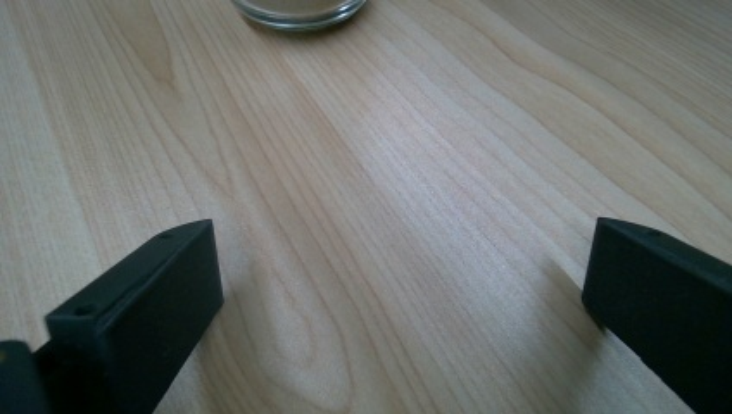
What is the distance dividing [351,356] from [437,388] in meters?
0.026

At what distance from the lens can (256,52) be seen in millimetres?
171

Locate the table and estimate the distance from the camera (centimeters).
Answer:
(415, 173), 14.2 centimeters

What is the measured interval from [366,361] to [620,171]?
118 millimetres

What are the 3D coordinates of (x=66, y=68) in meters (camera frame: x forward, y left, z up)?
(0.166, 0.133, 0.062)

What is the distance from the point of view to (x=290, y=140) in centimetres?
14.8

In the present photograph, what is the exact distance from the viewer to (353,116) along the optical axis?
0.154 m

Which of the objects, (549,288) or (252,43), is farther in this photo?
(252,43)

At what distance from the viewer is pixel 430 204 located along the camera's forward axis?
5.33 inches

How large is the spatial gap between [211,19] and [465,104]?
0.129 meters

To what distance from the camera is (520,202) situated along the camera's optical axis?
13.7cm

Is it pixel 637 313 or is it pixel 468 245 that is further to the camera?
pixel 468 245

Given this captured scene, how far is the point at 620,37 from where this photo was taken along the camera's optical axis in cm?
18.0

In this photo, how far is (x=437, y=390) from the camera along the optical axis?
10.7 cm

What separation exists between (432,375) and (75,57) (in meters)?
0.200

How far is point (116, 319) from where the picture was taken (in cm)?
5.6

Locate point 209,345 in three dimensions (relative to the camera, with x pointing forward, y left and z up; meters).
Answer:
(0.105, 0.044, -0.039)
